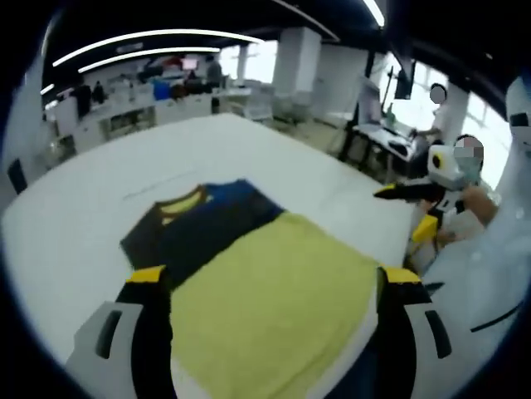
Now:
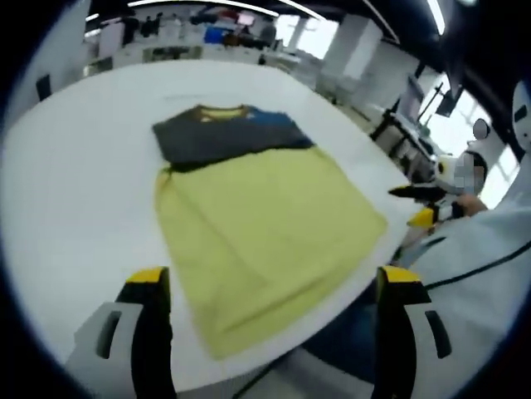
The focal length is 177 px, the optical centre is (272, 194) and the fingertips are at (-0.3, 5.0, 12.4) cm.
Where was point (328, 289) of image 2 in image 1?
[333, 356]
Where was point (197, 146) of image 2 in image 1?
[167, 260]
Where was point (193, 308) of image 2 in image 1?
out of view
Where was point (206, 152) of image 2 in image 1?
[177, 266]
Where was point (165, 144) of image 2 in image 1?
[136, 263]
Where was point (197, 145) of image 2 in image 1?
[166, 258]
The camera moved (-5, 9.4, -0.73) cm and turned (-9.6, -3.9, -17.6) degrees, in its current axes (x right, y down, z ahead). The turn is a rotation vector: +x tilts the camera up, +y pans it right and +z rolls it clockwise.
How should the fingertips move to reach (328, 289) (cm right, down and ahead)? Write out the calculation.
Match in image 1: (333, 356)
Lens distortion: too large to triangulate
Estimated depth: about 19.8 cm
Right of the camera: about 7.3 cm
Down from the camera: about 12.3 cm
Offset = (right, down, depth) - fingertips = (7.3, 12.3, 19.8) - (-0.3, 5.0, 12.4) = (7.6, 7.3, 7.4) cm
Between the fingers? no
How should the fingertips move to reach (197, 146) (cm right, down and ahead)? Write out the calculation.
Match in image 1: (167, 260)
Lens distortion: too large to triangulate
Estimated depth: about 27.2 cm
Right of the camera: about -12.5 cm
Down from the camera: about -8.1 cm
Offset = (right, down, depth) - fingertips = (-12.5, -8.1, 27.2) - (-0.3, 5.0, 12.4) = (-12.2, -13.1, 14.8) cm
Between the fingers? no
